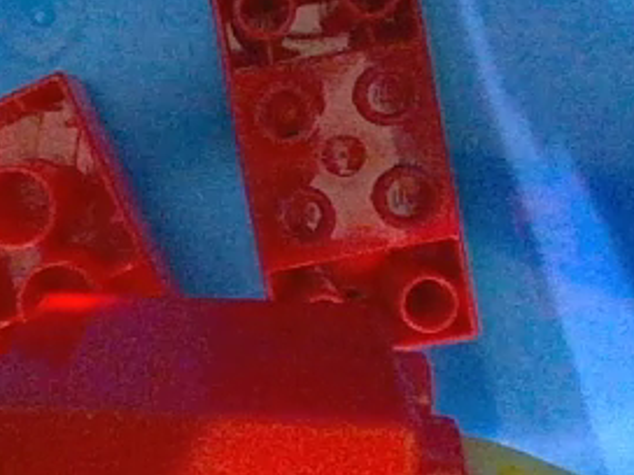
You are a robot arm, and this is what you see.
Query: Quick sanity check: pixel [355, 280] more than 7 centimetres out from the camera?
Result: yes
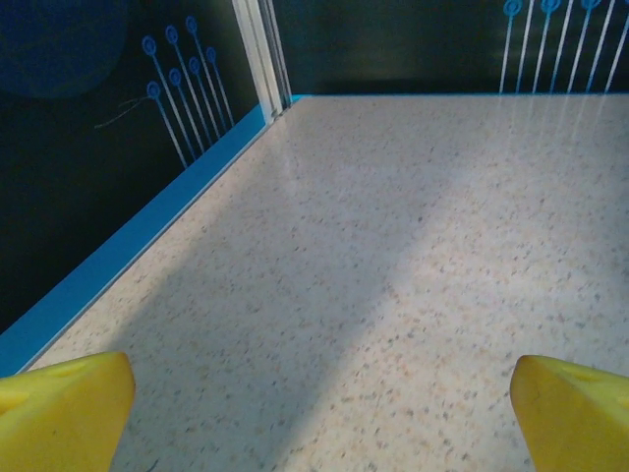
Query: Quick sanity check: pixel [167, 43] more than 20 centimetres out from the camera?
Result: yes
